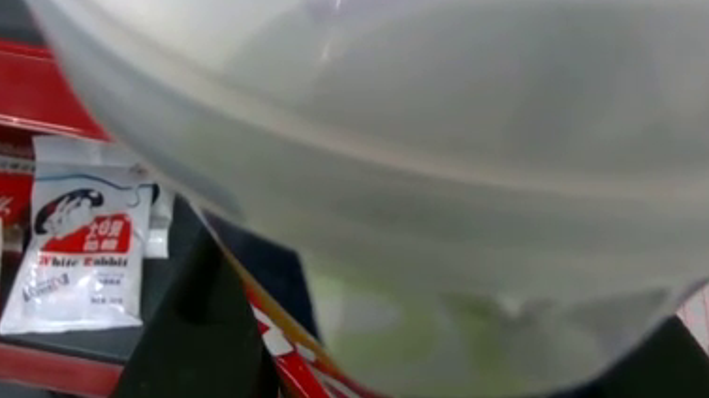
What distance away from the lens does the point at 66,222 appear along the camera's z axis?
63.0 cm

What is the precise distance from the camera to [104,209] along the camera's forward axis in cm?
64.0

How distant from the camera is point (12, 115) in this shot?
27.7 cm

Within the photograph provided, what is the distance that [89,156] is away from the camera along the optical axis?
0.665m

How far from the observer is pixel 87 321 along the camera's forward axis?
1.995ft

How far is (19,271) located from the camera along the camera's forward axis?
0.618 metres

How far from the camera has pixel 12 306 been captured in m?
0.607

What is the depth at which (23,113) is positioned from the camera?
276 mm
